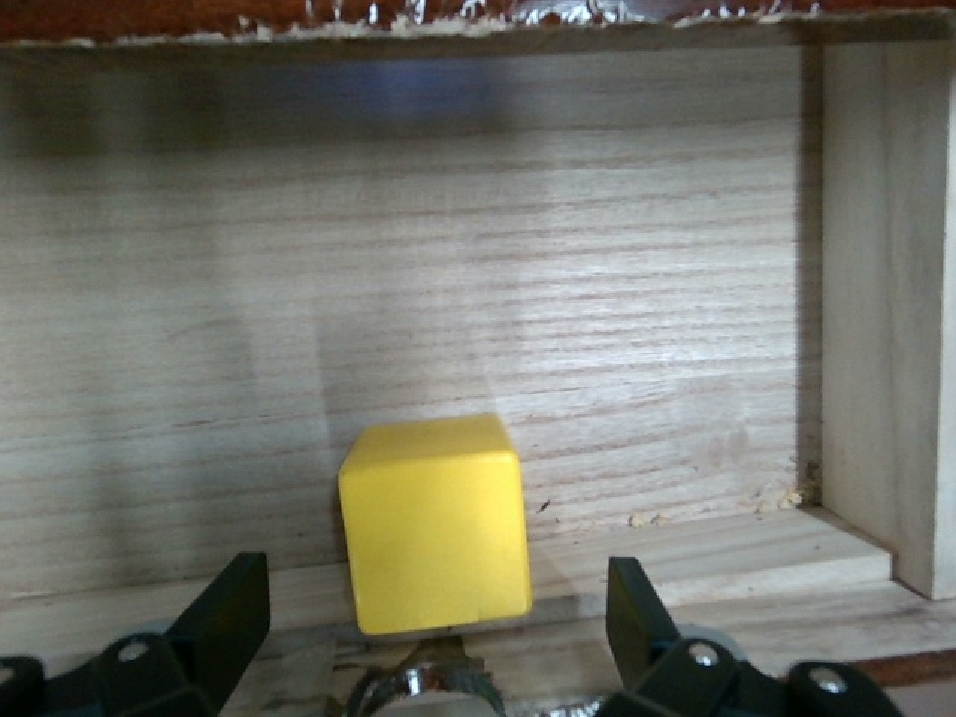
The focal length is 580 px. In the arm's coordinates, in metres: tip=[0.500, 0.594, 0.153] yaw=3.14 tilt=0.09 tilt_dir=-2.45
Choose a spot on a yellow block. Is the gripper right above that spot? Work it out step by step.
Yellow block: at (436, 523)
Where the gripper would land: (443, 571)
Error right in the image: about -0.001 m
Error up in the image: about 0.017 m
Image right, in the arm's axes = (cos(yaw), sin(yaw)) = (cos(3.14), sin(3.14)) = (-1.000, 0.002)
Image up, in the arm's axes = (-sin(yaw), cos(yaw)) = (-0.002, -1.000)
Move = error right * image right + error up * image up = -0.001 * (-1.000, 0.002) + 0.017 * (-0.002, -1.000) = (0.001, -0.017) m
Goal = tip + move = (0.500, 0.594) + (0.001, -0.017) = (0.501, 0.577) m
Distance to move = sqrt(0.001^2 + (-0.017)^2) = 0.017 m
Lined up (within 0.02 m)? 0.017 < 0.02, so yes
